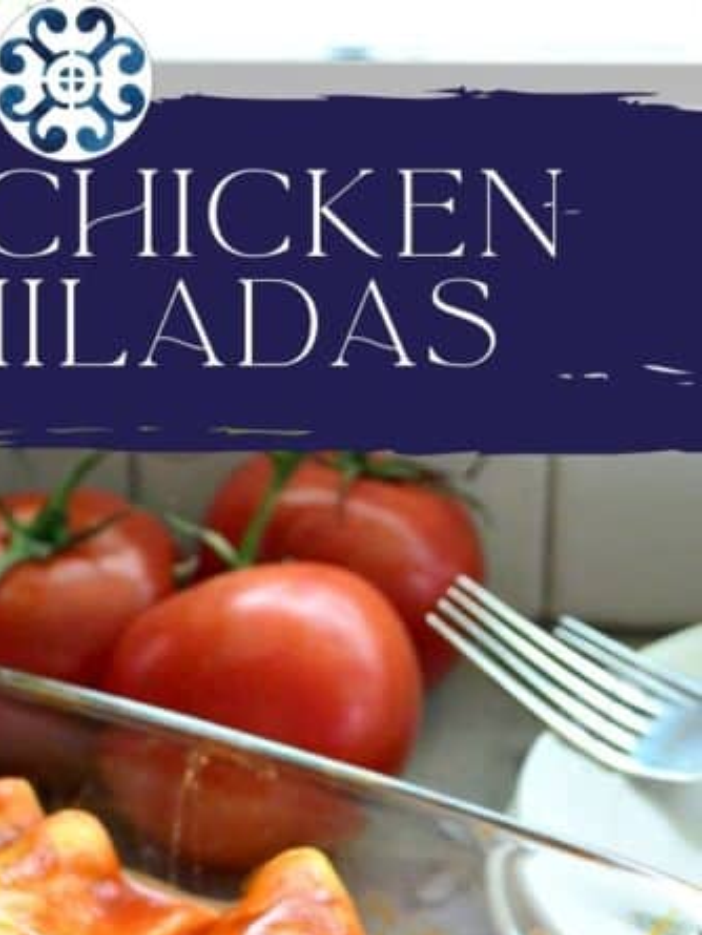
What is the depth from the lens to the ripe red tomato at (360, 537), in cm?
109.8
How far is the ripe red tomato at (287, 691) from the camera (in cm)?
103.5
